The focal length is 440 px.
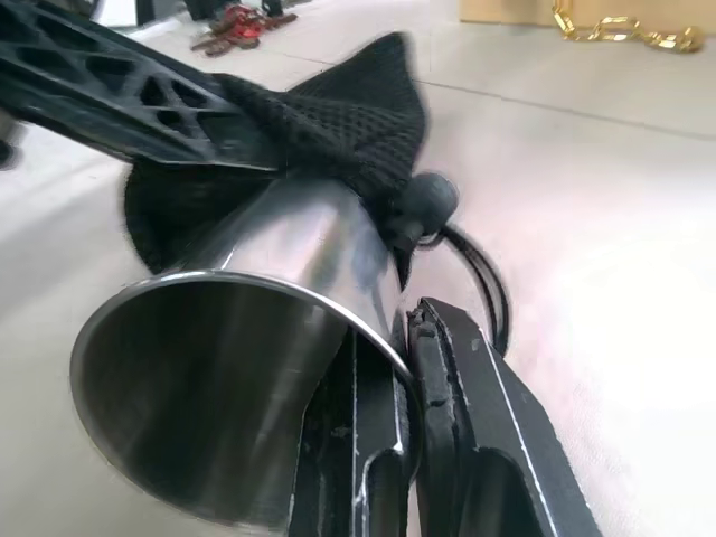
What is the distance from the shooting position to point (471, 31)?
336 mm

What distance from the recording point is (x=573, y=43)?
28.8cm

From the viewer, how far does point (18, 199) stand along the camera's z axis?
292 millimetres

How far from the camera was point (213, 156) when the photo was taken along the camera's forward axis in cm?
9.6

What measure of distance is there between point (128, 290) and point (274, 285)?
21 mm

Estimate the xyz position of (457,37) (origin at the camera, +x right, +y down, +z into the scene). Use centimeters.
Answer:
(7.9, -17.7, 33.5)

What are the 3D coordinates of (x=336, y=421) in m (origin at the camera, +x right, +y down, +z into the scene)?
(-0.002, 0.021, 0.062)

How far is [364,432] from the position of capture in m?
0.059

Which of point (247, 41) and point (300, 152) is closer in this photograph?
point (300, 152)

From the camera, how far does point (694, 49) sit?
0.249m

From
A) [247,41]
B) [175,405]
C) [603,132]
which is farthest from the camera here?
[247,41]

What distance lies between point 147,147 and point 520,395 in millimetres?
88

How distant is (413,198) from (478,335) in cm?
4.9

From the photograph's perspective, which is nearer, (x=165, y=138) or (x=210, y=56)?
(x=165, y=138)

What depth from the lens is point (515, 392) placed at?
6.4 cm

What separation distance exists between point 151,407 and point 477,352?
0.060 metres

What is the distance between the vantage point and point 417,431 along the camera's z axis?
0.064 meters

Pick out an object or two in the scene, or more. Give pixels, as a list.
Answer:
- cup (241,369)
